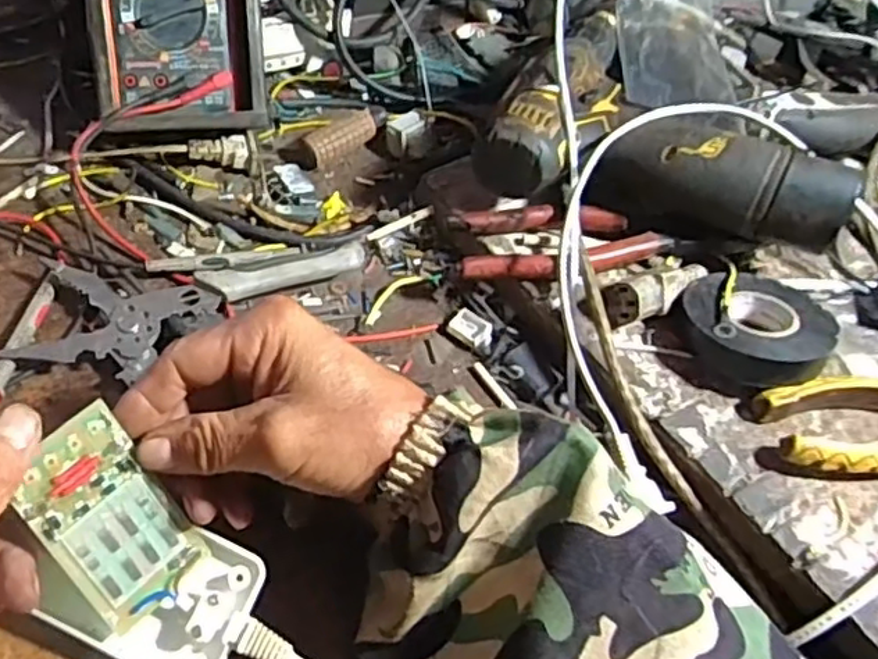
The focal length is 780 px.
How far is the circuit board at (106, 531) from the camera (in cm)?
31.6
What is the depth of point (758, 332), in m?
0.40
